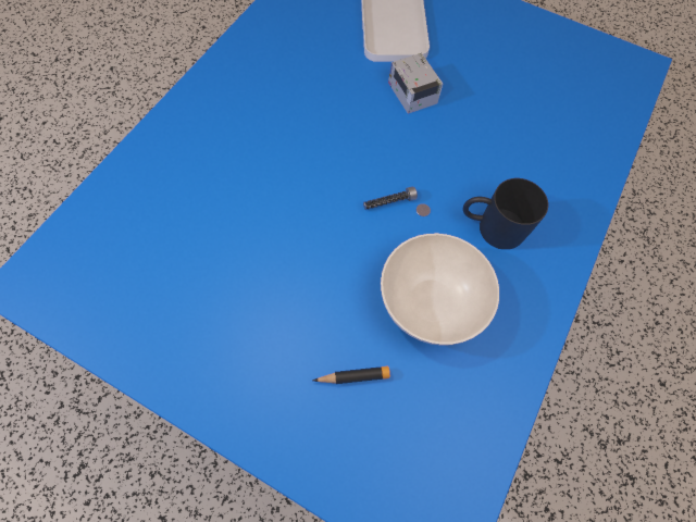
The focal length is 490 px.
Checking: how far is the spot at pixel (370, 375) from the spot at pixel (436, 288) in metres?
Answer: 0.187
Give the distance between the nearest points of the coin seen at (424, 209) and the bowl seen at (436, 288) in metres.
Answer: 0.086
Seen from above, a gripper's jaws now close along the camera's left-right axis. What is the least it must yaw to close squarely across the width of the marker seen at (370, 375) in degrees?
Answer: 79
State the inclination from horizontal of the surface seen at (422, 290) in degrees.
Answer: 0
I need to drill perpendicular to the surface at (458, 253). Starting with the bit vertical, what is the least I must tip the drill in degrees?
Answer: 64
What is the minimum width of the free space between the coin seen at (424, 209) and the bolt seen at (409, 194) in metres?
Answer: 0.011
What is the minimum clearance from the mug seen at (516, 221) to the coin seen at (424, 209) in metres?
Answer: 0.062
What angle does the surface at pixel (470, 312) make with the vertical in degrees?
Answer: 46
